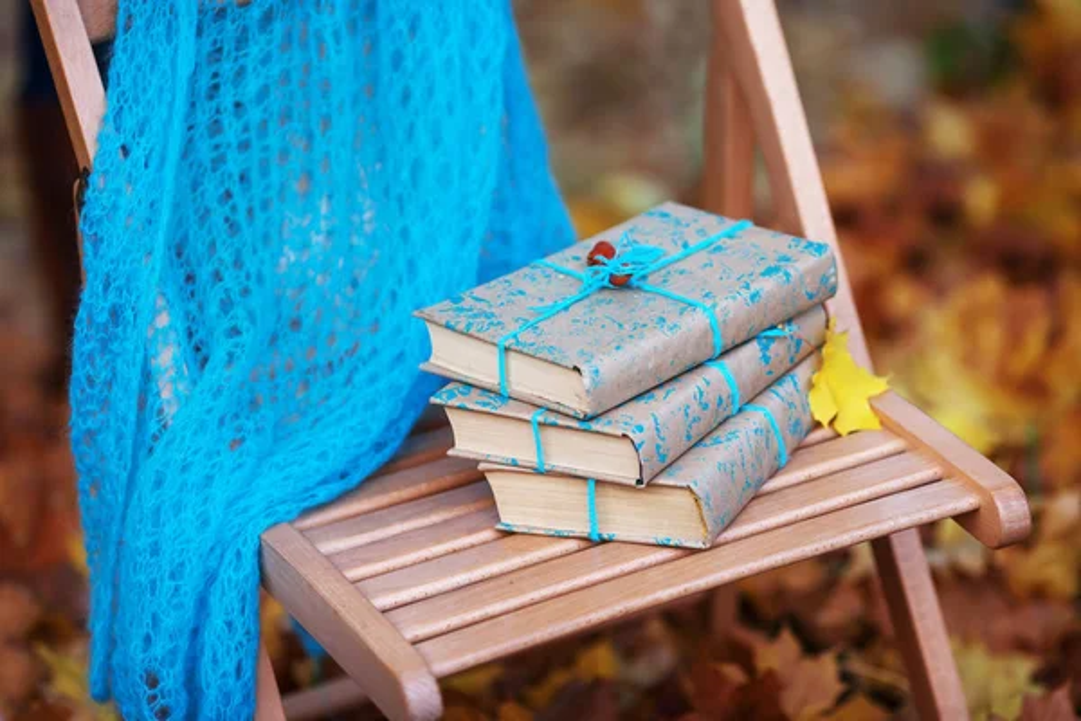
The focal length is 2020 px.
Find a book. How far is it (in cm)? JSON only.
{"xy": [633, 318], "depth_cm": 115.0}
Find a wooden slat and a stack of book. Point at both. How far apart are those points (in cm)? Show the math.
Wooden slat: at (481, 520), depth ~ 118.3 cm
Stack of book: at (638, 377), depth ~ 112.1 cm
Difference in the image plane ~ 12.2 cm
Depth difference = 118.3 - 112.1 = 6.2 cm
Total distance = sqrt(difference in the image plane**2 + depth difference**2) = sqrt(12.2**2 + 6.2**2) = 13.7 cm
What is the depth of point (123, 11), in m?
1.201
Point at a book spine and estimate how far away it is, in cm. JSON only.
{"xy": [703, 330], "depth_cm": 115.2}
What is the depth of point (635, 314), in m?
1.154
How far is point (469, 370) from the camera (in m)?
1.168
